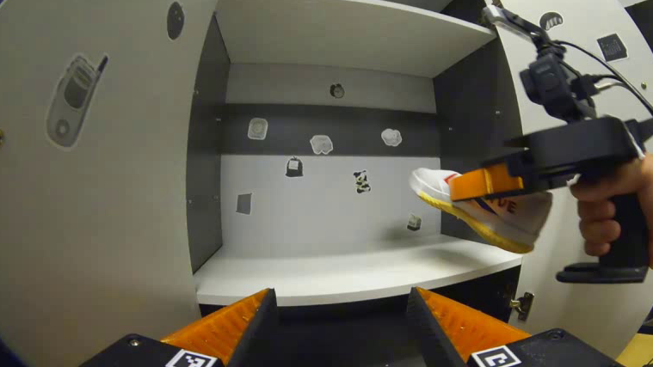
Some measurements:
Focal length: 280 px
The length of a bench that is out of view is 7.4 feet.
### From pixel [322, 168], how far is pixel [442, 94]?
33.8 centimeters

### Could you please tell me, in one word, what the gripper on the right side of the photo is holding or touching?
Shoe

### Does pixel [143, 308] appear deeper in the image than pixel [557, 228]?
No

### Measure the straight-line distance from the shoe cabinet at pixel [348, 34] to pixel [457, 81].
25.8 centimeters

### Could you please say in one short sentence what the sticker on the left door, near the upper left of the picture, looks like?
It looks like an old mobile phone with an antenna.

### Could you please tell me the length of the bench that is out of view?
7.4 feet

### Please tell me whether the shoe cabinet at pixel [348, 34] or pixel [416, 303] is farther from the camera.
The shoe cabinet at pixel [348, 34]

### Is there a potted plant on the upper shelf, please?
No, there isn't.

